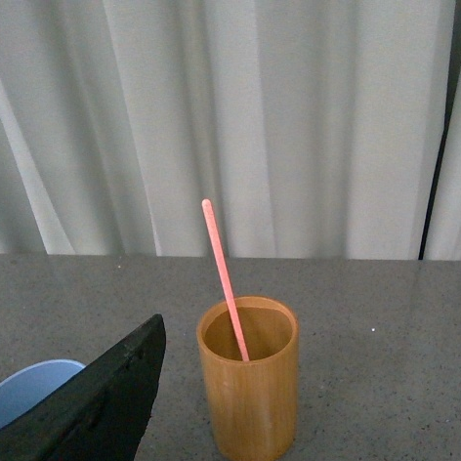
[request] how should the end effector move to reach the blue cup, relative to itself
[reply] Left by 211 mm / down by 182 mm / forward by 129 mm.
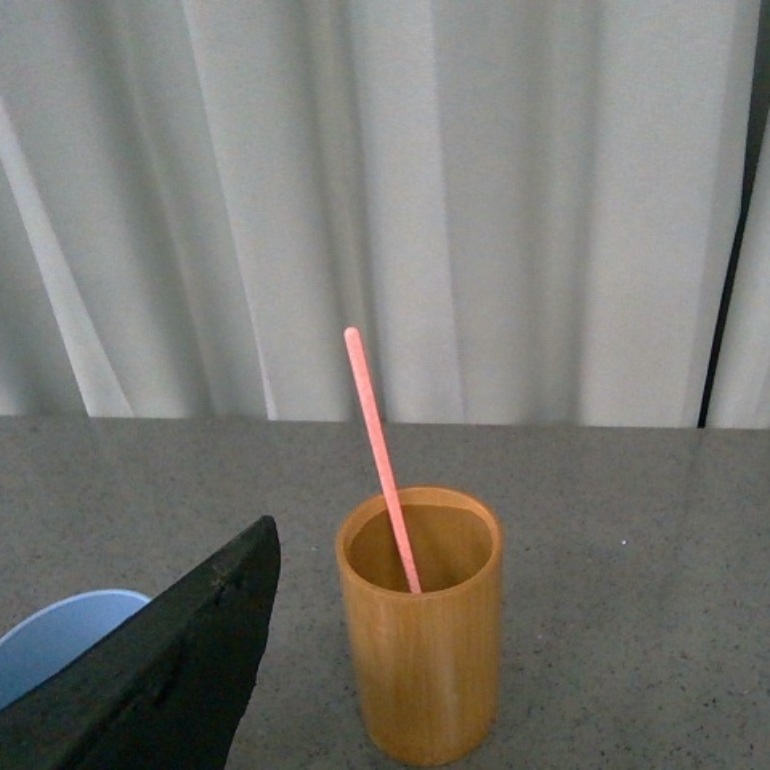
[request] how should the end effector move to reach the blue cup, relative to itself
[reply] Left by 210 mm / down by 182 mm / forward by 128 mm.
